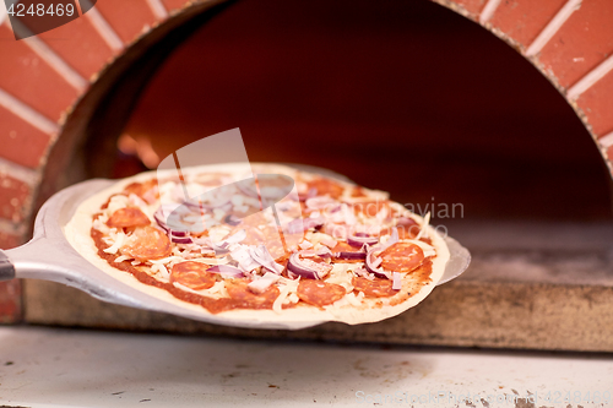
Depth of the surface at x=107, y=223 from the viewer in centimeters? 62.6
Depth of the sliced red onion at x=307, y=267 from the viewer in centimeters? 56.9
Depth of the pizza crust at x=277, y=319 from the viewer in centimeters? 50.6
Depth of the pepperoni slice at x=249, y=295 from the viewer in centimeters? 53.6
